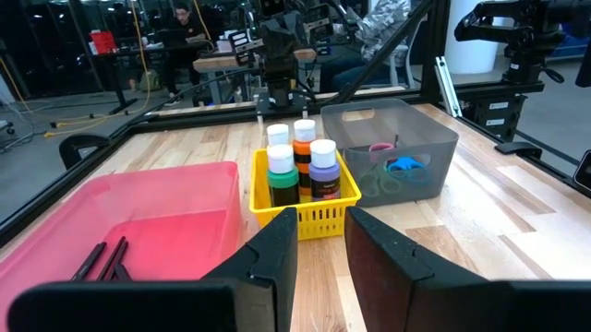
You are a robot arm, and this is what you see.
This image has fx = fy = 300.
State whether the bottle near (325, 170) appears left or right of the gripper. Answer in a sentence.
In the photo, the bottle near (325, 170) is found to the right of the gripper.

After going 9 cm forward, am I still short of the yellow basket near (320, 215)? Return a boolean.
True

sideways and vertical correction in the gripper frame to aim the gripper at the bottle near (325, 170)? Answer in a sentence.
To line the gripper up with the bottle near (325, 170) in its own frame, it should move 1.9 cm to the right and 5.3 cm down.

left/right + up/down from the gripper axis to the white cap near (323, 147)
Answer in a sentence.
The sideways and vertical offset from the gripper's axis to the white cap near (323, 147) is 1.6 cm to the right and 2.9 cm down.

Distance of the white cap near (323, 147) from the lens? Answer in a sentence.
In this image, the depth of the white cap near (323, 147) is roughly 31.1 cm.

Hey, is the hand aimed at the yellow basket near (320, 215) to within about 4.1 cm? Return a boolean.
False

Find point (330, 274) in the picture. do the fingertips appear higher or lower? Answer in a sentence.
The fingertips are higher in the picture.

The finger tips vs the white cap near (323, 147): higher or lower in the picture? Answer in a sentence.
The finger tips are lower in the picture.

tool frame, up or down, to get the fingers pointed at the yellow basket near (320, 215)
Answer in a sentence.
To aim directly at the yellow basket near (320, 215), the end effector must shift, in its own frame, down.

